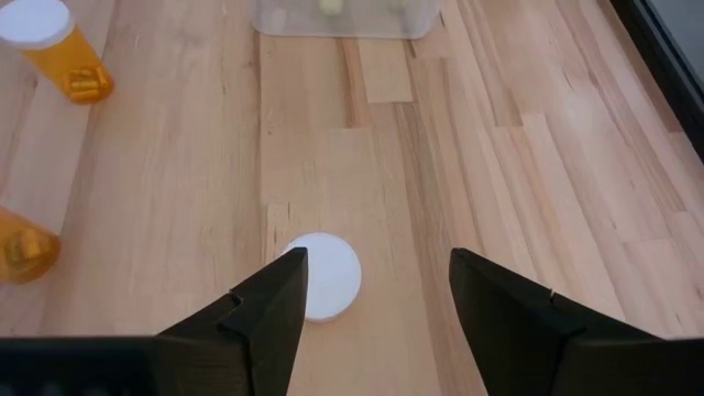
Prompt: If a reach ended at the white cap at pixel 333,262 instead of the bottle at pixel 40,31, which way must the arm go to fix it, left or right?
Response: Left.

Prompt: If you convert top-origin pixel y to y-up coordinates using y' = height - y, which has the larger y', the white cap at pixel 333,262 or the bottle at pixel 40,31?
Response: The bottle.

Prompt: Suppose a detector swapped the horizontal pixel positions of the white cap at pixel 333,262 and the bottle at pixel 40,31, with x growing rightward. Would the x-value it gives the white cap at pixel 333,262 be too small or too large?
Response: Too small.

